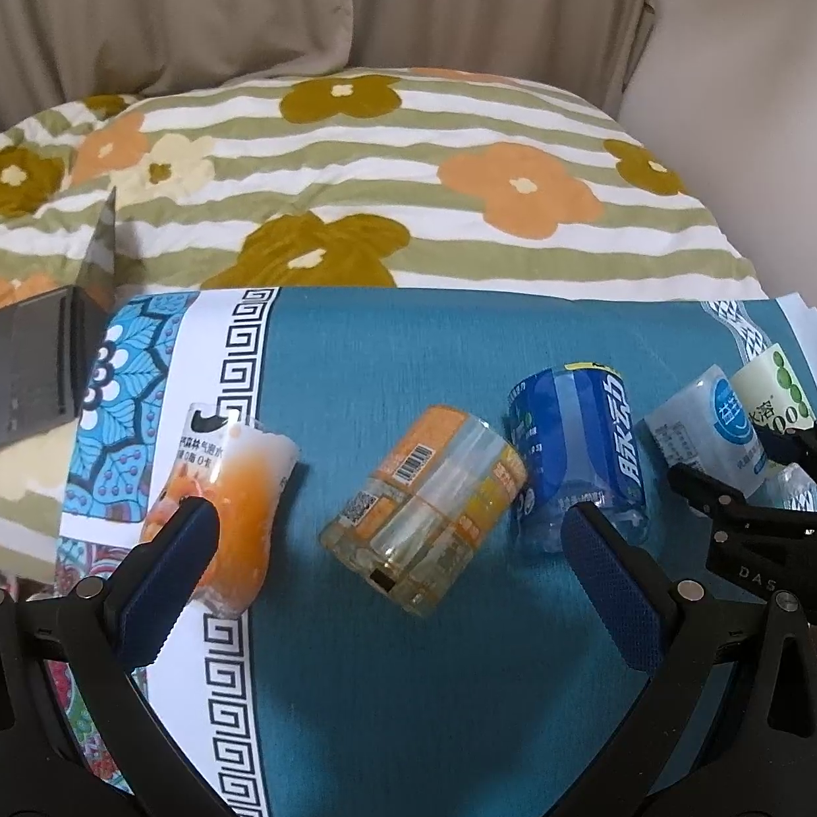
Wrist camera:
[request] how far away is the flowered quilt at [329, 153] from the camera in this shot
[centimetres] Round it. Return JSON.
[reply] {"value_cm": 64}
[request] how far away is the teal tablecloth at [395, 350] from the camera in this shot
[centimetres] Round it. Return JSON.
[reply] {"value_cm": 25}
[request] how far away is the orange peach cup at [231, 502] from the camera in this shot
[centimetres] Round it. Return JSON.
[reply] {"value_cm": 15}
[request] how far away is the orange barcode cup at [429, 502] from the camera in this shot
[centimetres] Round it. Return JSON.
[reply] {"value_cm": 15}
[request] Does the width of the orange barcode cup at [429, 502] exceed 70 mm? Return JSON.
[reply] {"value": false}
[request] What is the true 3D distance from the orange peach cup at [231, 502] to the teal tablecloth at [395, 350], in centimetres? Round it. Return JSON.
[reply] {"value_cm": 14}
